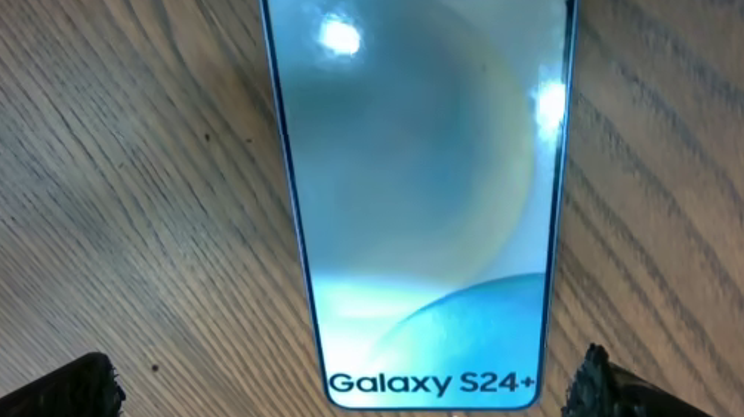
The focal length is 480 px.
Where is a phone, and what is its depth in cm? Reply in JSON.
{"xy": [420, 31], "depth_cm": 11.7}
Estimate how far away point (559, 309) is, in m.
0.159
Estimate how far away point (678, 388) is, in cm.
16.9
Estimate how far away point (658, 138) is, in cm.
13.4
